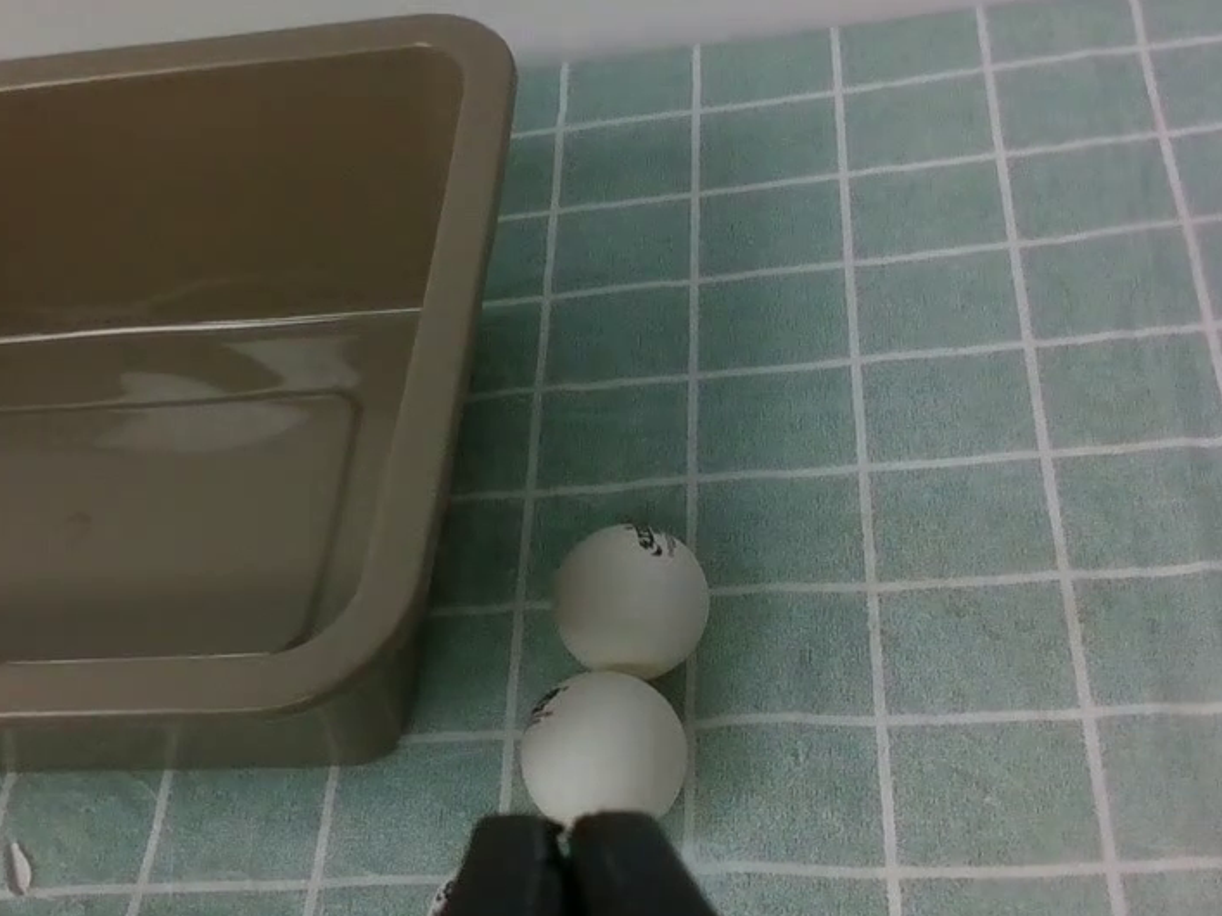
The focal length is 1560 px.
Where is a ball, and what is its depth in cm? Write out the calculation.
Position in the image: (602, 749)
Opposite edges: (516, 752), (687, 739)
Apparent size = √((687 − 516)² + (752 − 739)²) = 171 px
Real size ≈ 4.1 cm
Depth = focal length × real size / apparent size = 1560 × 4.1 / 171 = 37.4 cm
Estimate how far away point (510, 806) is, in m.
0.403
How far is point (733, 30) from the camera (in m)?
0.564
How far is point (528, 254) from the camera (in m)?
0.523
